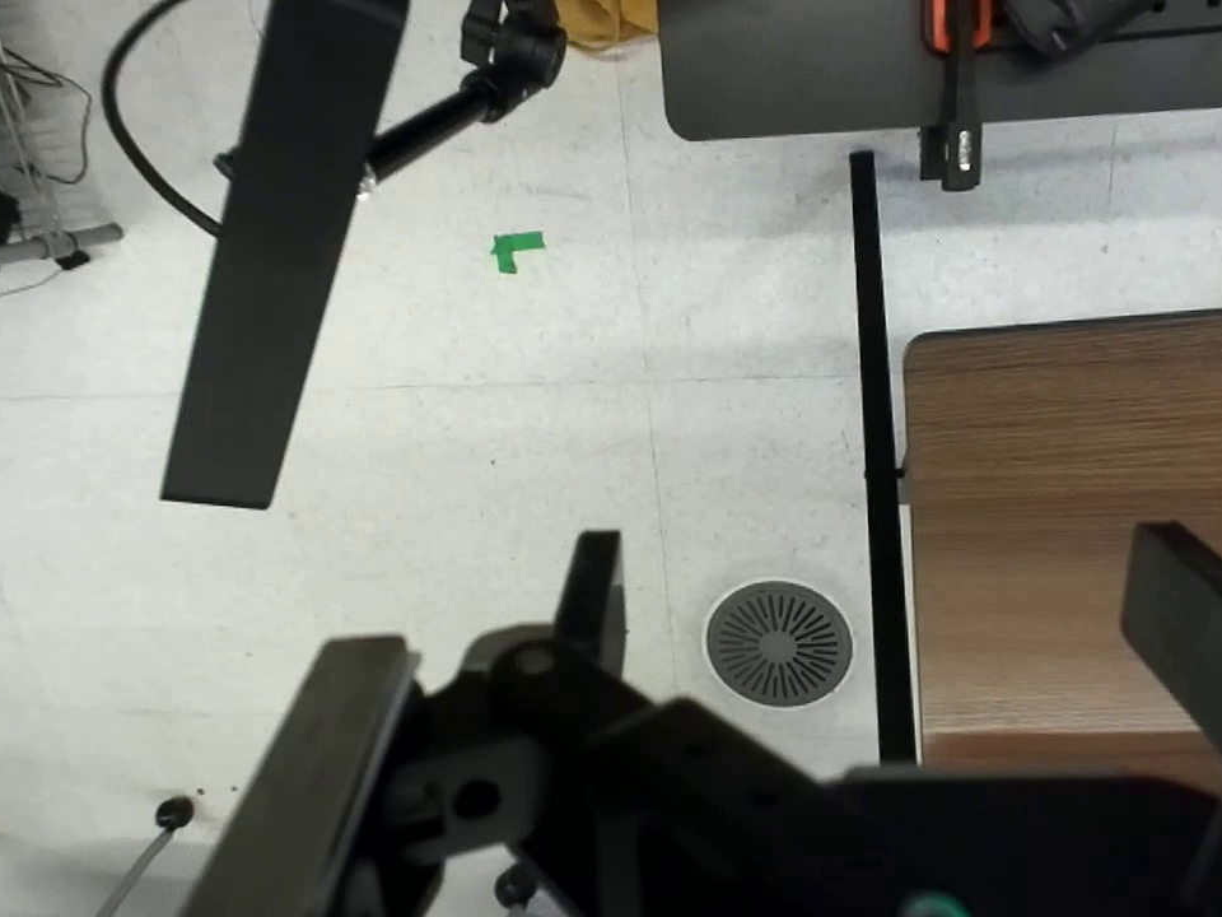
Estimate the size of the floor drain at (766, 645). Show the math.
Real size ≈ 25.0 cm
Edge pixels: (705, 645), (850, 645)
Apparent size = 850 − 705 = 145 px
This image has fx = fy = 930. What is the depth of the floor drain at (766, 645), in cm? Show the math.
Distance from the camera = focal length × real size ÷ apparent size = 930 × 25.0 ÷ 145 = 160.3 cm
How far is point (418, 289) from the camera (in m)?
1.43
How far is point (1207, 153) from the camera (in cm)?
120.3
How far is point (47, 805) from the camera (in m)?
1.96
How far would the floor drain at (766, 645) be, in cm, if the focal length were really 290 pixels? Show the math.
Distance from the camera = focal length × real size ÷ apparent size = 290 × 25.0 ÷ 145 = 50.0 cm
